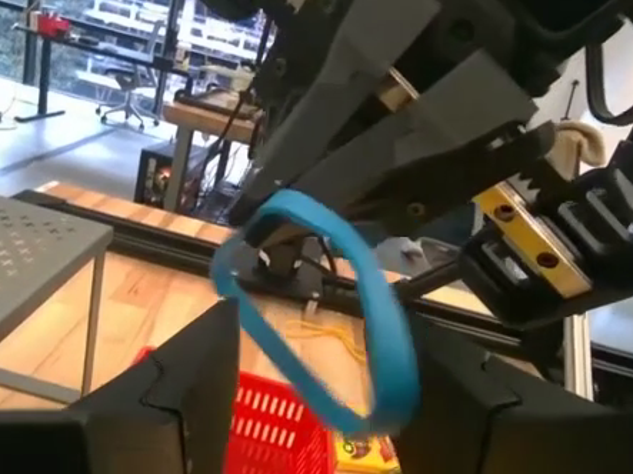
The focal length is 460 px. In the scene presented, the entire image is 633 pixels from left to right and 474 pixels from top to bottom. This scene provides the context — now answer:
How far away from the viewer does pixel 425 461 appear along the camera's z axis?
7.9 centimetres

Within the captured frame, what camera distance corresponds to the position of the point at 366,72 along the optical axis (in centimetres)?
11.6

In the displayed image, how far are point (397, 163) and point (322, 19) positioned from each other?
5.1cm

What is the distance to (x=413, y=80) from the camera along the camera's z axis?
143mm

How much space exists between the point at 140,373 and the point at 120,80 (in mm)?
4392

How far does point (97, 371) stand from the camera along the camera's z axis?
1.271ft

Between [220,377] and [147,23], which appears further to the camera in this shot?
[147,23]

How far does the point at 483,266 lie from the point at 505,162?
54 millimetres

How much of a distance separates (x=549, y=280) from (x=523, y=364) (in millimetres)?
531

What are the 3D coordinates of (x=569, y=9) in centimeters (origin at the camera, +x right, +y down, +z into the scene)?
(6.9, -6.2, 13.4)

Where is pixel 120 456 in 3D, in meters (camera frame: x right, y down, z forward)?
(-0.016, 0.018, 0.036)

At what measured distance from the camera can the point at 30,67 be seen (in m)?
3.941

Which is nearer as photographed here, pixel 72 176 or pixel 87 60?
pixel 72 176

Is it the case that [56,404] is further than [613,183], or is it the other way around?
[56,404]

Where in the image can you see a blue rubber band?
(356, 296)

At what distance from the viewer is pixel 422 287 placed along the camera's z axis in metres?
0.614

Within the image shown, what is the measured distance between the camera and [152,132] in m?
4.059

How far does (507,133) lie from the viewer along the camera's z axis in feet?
0.420
